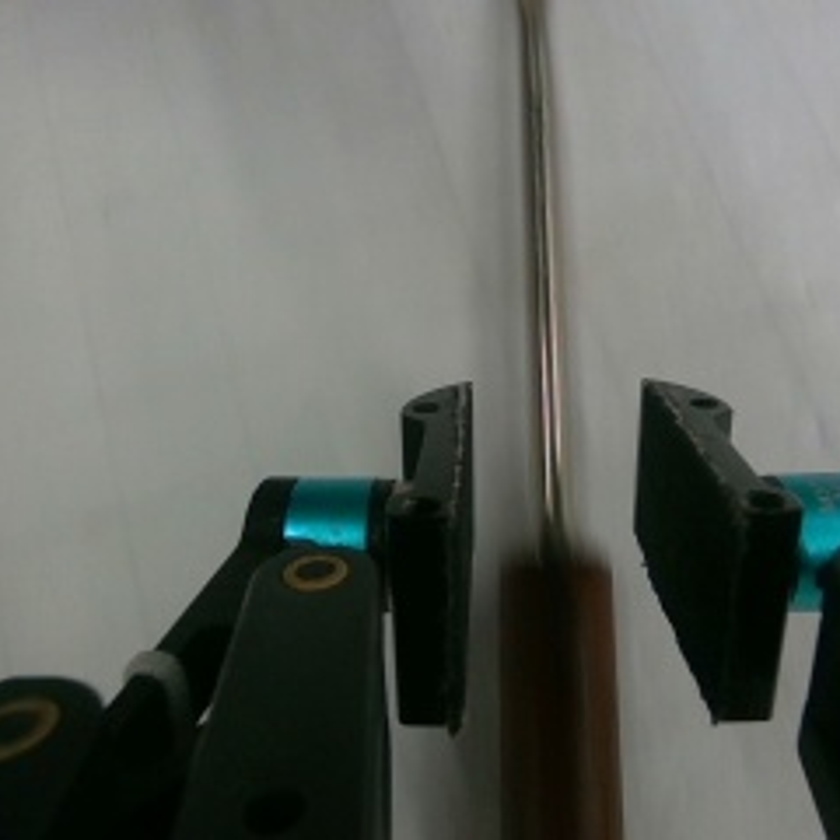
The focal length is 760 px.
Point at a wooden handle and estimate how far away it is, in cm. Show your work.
Location: (558, 691)
Opposite edges: (502, 701), (614, 701)
Size in pixels = 614 - 502 = 112 px
Actual size: about 1.8 cm
Distance from the camera = focal length * actual size / size in pixels = 760 * 1.8 / 112 = 12.2 cm
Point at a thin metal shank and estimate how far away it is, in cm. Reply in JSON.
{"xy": [547, 428], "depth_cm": 13.2}
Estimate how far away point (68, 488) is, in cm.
13.2
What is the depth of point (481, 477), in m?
0.130
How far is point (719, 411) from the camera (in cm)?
9.0
